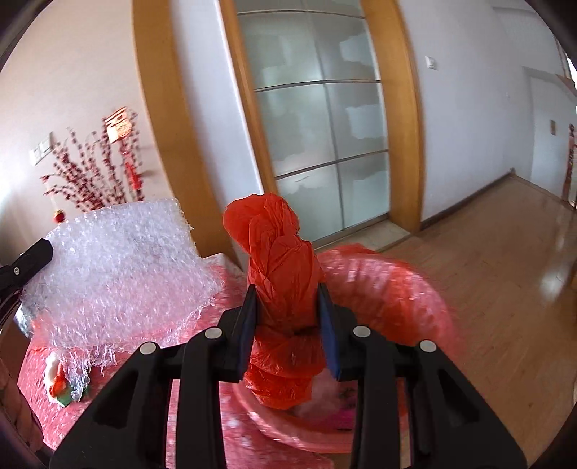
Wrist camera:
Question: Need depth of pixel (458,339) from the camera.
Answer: 16.8 centimetres

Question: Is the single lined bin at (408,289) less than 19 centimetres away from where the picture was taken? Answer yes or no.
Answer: no

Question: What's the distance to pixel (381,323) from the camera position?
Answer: 35.0 centimetres

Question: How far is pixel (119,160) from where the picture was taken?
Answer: 61.5 centimetres

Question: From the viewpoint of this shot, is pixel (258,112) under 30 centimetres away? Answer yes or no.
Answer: no

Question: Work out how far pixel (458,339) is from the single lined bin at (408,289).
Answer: 11.9 centimetres

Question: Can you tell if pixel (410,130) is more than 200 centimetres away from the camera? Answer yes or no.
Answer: no

